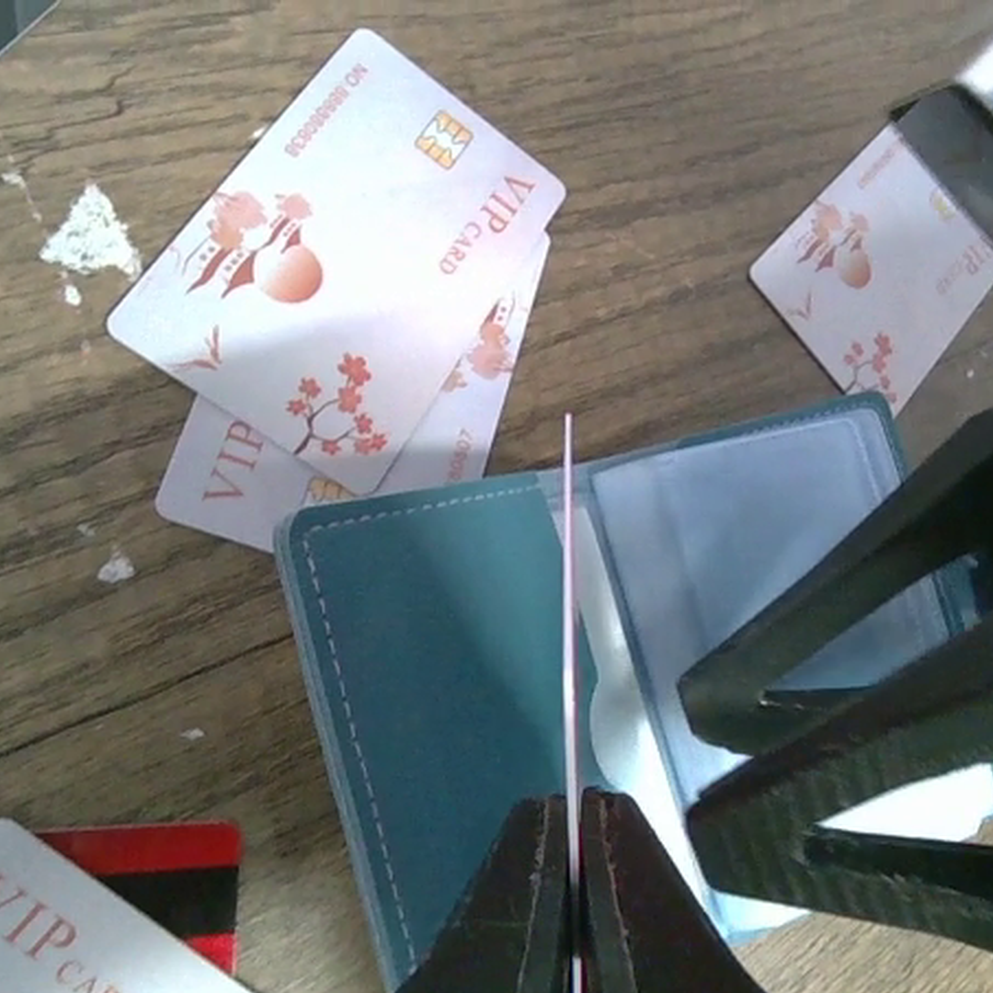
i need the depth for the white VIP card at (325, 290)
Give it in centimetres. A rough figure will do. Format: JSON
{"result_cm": 16}
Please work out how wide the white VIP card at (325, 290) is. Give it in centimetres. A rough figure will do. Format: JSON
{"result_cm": 5}
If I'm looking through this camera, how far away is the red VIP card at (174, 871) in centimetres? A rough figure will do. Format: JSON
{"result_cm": 14}
